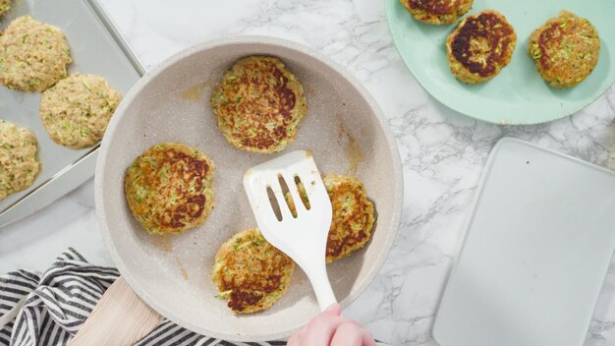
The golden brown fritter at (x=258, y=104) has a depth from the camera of 80 cm.
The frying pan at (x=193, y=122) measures 28 cm across.
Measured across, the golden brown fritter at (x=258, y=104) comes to 8 cm.
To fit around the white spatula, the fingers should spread 7 cm.
